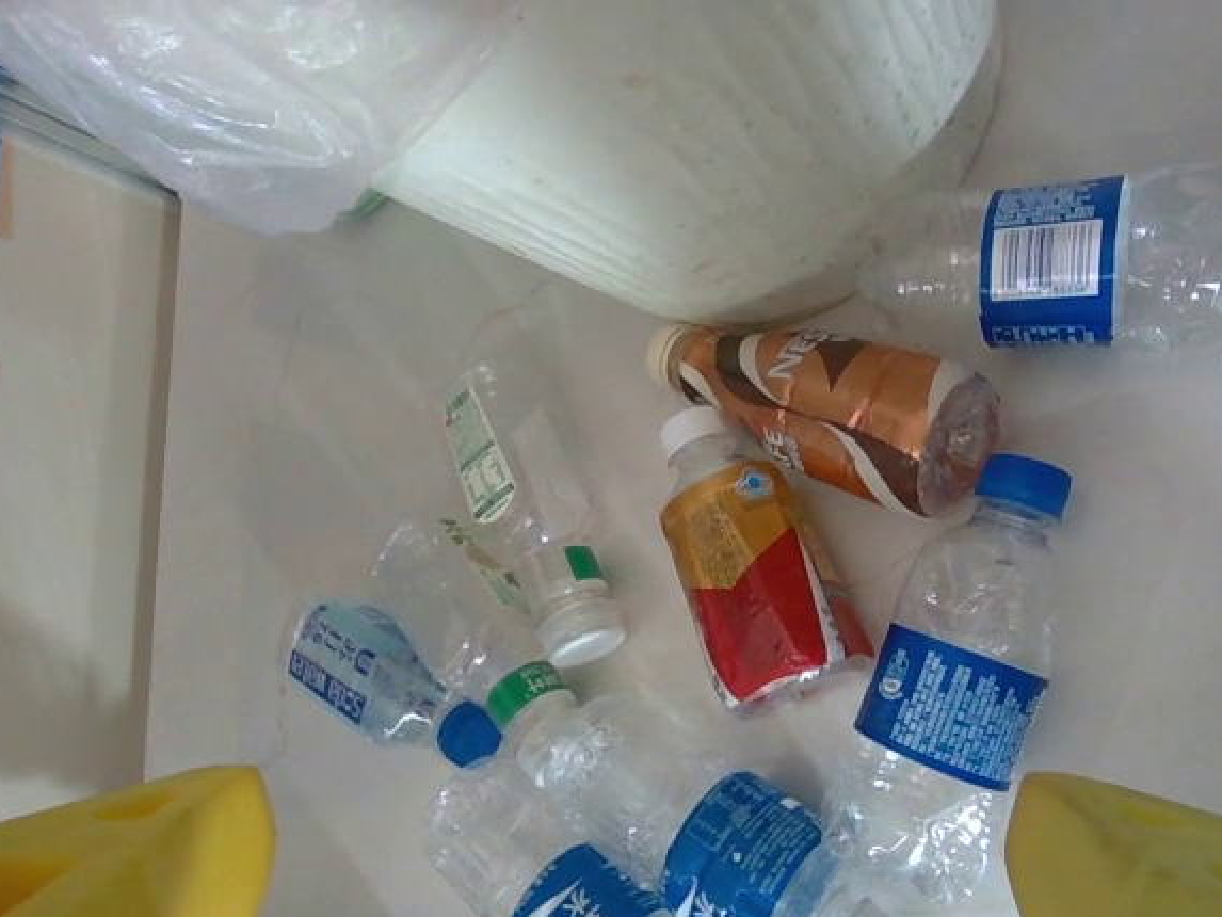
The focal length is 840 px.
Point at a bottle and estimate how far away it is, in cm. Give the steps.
Position in the image: (915, 800)
Endpoints: (889, 878), (1042, 464)
Size in the image = √((1042 − 889)² + (878 − 464)²) = 441 px
Real size ≈ 15.6 cm
Distance = focal length × real size / size in the image = 840 × 15.6 / 441 = 29.7 cm
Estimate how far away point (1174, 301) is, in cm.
26.6
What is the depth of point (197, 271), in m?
0.771
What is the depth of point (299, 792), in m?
0.567
